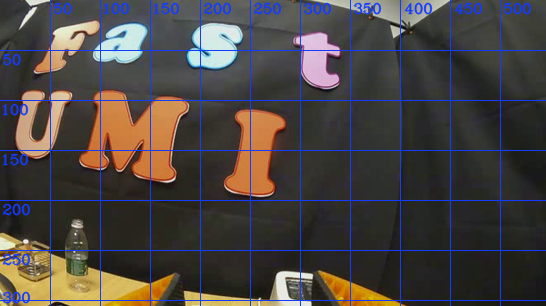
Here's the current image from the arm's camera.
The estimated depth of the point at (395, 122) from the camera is 89 centimeters.
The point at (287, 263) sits 79 centimeters from the camera.
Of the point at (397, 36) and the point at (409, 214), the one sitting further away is the point at (397, 36).
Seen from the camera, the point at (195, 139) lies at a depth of 80 centimeters.
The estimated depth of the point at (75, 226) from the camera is 50 centimeters.
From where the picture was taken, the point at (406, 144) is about 91 centimeters away.
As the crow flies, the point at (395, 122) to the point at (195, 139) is 69 centimeters.
